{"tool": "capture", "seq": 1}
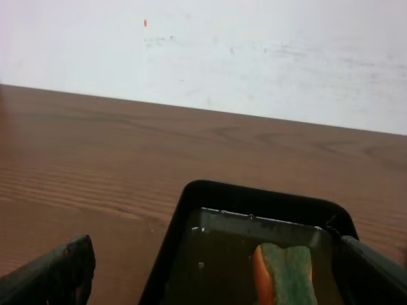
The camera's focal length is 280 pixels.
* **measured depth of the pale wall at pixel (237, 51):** 54 cm
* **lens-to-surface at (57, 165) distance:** 40 cm
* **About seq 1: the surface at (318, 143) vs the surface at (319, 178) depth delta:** 10 cm
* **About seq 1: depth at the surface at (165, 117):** 56 cm
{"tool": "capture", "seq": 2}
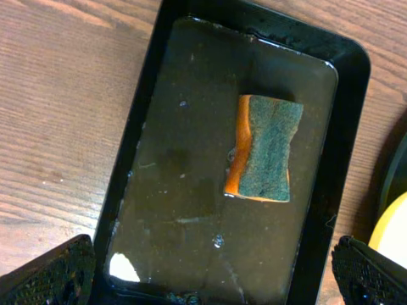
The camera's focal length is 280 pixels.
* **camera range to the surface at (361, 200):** 27 cm
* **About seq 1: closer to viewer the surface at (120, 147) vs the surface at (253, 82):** the surface at (120, 147)
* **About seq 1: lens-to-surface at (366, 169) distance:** 45 cm
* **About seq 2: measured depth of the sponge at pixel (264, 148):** 23 cm
